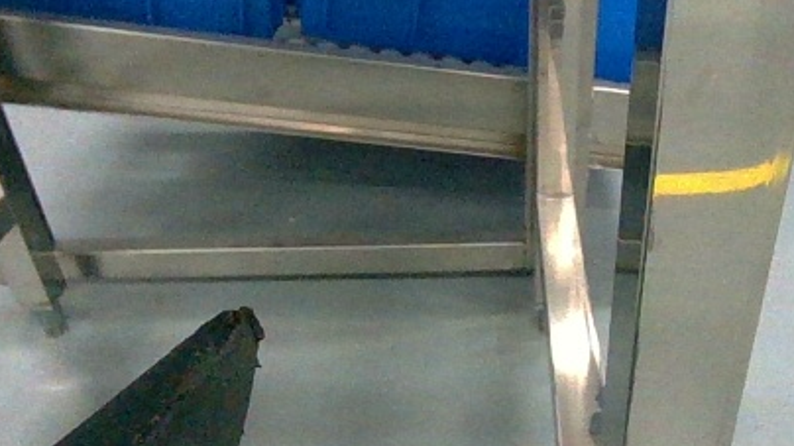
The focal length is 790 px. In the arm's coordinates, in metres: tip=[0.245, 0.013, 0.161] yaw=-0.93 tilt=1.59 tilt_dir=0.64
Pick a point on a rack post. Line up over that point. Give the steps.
Rack post: pixel (680, 158)
Going straight down, the gripper lands: below the image
Gap right in the image ≈ 0.038 m
Gap up in the image ≈ 0.106 m
Image right, in the arm's axes = (cos(yaw), sin(yaw)) = (cos(-0.93), sin(-0.93)) = (0.598, -0.802)
Image up, in the arm's axes = (-sin(yaw), cos(yaw)) = (0.802, 0.598)
Move = gap right * image right + gap up * image up = 0.038 * (0.598, -0.802) + 0.106 * (0.802, 0.598) = (0.108, 0.033) m
New position = tip + move = (0.245, 0.013) + (0.108, 0.033) = (0.353, 0.046) m
Distance to move = sqrt(0.108^2 + 0.033^2) = 0.113 m
Lined up already (within 0.02 m)? 0.113 >= 0.02, so no
